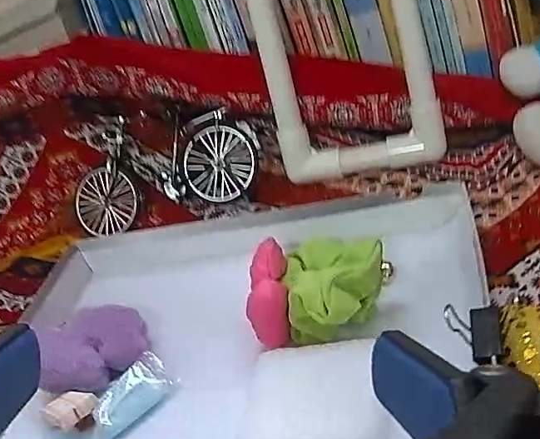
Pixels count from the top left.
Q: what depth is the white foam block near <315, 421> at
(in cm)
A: approximately 25.7 cm
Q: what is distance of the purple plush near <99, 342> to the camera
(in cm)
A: approximately 36.9 cm
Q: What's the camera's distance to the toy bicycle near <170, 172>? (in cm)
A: approximately 54.6 cm
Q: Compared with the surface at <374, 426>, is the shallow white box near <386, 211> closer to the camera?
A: no
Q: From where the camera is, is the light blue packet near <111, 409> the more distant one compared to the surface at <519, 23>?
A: no
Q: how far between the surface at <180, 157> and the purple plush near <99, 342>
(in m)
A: approximately 0.208 m
